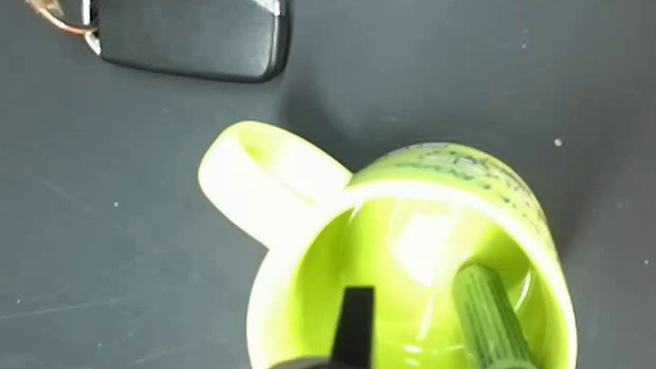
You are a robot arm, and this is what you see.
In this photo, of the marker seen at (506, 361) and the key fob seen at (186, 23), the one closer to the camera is the marker.
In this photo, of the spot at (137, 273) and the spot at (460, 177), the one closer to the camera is the spot at (460, 177).
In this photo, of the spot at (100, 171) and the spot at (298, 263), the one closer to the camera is the spot at (298, 263).
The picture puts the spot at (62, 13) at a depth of 28.5 centimeters.
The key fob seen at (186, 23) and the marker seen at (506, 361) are 16.6 centimeters apart.
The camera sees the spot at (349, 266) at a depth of 28.0 centimeters.
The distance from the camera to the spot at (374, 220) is 28.2 centimeters.
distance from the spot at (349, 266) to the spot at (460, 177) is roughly 8.3 centimeters
